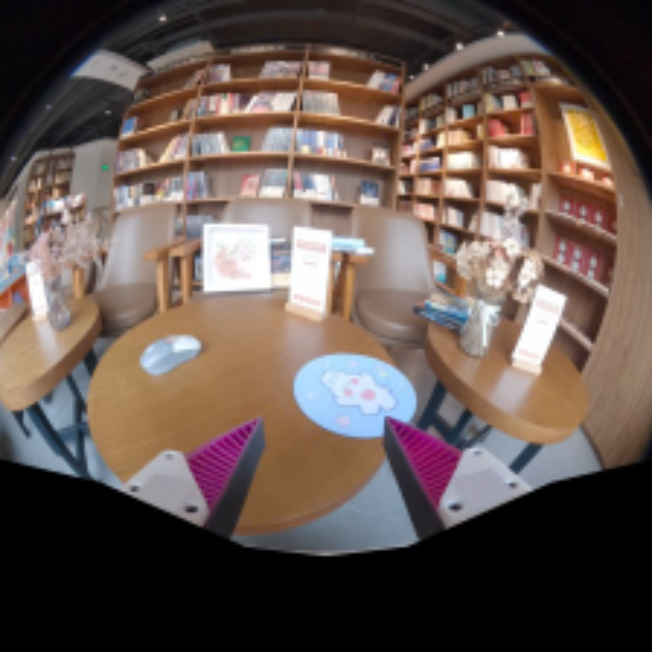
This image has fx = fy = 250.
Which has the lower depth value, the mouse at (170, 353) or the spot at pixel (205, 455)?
the spot at pixel (205, 455)
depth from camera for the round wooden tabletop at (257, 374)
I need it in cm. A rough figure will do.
42 cm
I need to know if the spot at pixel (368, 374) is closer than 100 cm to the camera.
yes
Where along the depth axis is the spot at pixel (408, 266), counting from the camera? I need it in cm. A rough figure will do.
125 cm
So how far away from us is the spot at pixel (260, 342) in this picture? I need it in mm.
511 mm
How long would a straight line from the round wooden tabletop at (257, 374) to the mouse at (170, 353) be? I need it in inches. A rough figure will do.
6 in
